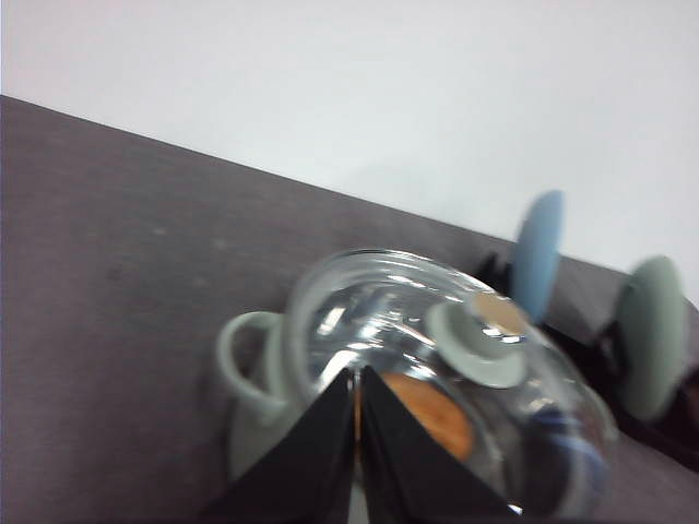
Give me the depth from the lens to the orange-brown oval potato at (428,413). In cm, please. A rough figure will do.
Around 36 cm.
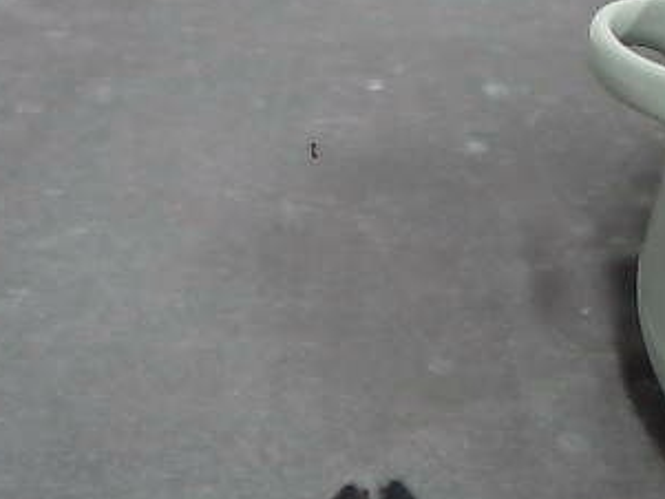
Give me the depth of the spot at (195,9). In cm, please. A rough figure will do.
Around 64 cm.
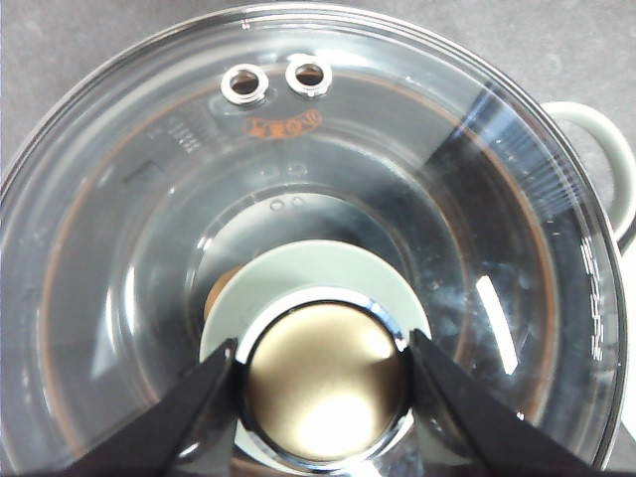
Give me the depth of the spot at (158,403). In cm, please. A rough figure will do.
Around 9 cm.
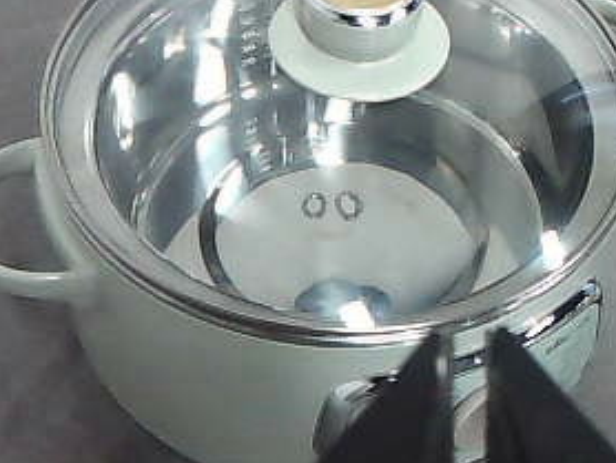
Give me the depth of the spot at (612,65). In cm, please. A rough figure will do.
Around 44 cm.
